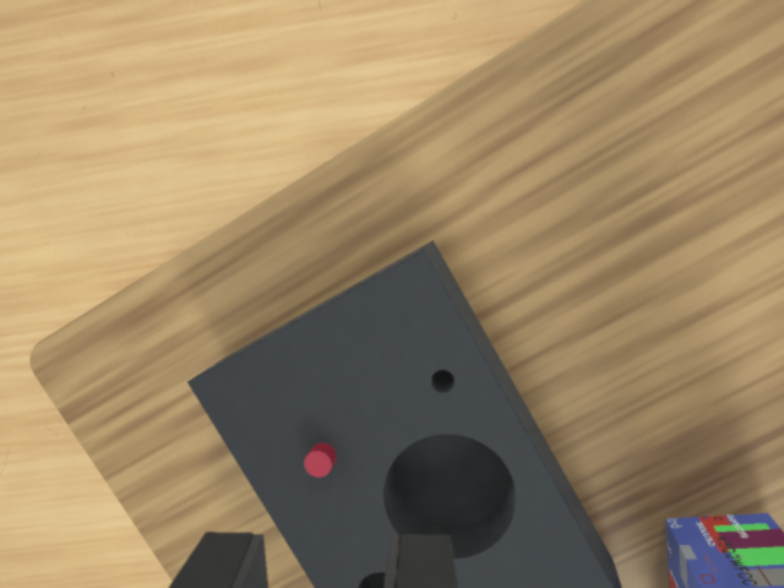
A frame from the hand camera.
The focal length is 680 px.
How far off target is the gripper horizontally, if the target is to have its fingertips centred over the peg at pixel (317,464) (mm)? 35 mm
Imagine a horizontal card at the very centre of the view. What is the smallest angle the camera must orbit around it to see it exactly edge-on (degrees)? 77°
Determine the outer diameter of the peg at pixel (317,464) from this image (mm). 8 mm
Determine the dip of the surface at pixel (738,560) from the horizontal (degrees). 90°
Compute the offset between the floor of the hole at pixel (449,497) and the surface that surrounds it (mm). 20 mm
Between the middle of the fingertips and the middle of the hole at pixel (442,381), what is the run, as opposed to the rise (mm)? 9 mm
